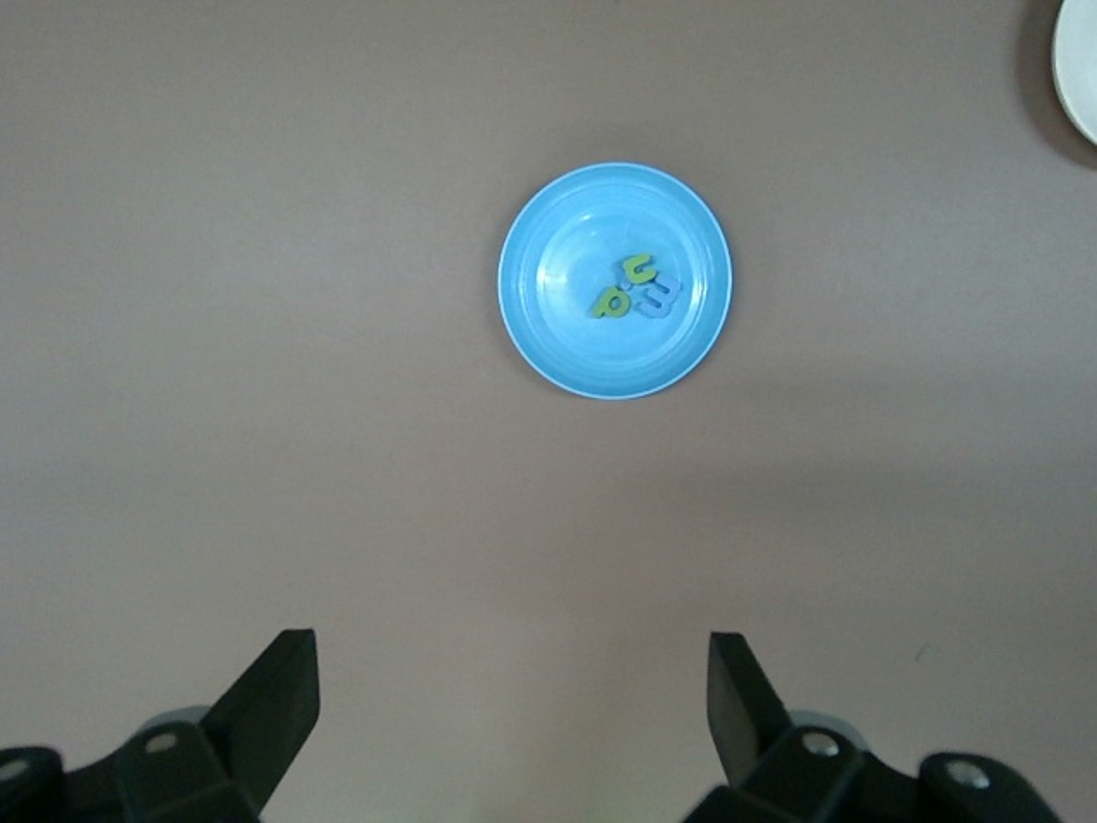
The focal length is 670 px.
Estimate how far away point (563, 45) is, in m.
0.56
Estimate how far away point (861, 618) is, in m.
0.63
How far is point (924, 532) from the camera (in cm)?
61.7
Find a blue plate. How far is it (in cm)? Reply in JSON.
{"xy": [614, 266], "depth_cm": 58.4}
